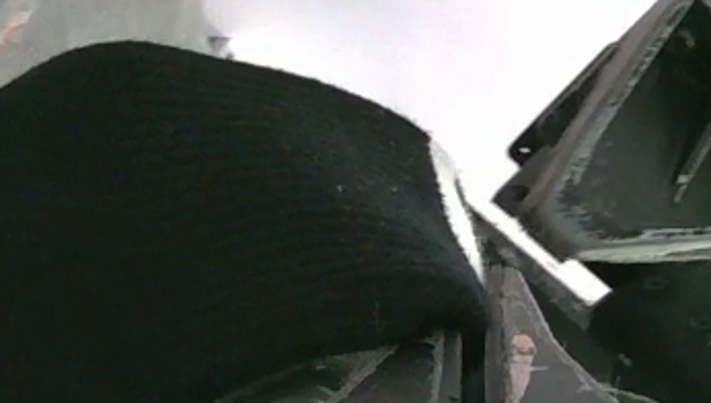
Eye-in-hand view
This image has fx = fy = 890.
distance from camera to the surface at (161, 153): 14cm.
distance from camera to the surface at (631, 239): 16cm.
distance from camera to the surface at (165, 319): 12cm.
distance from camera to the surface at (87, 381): 13cm.
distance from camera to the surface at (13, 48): 39cm.
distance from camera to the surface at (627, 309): 25cm.
